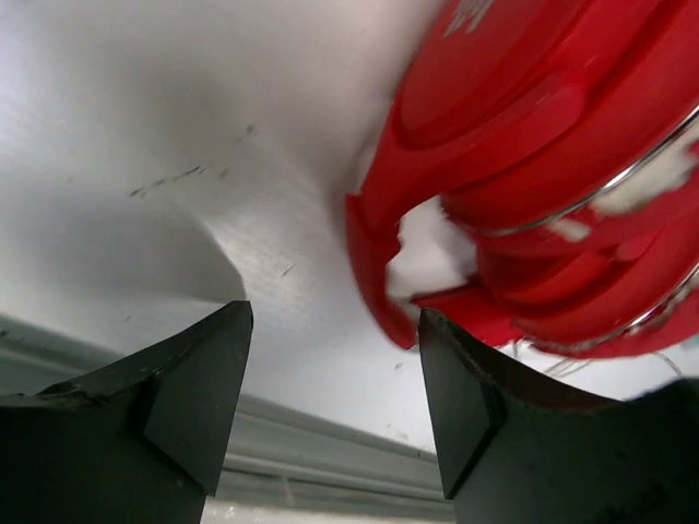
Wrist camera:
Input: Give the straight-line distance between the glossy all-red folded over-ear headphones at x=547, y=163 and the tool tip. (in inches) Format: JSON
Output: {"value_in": 3.4}
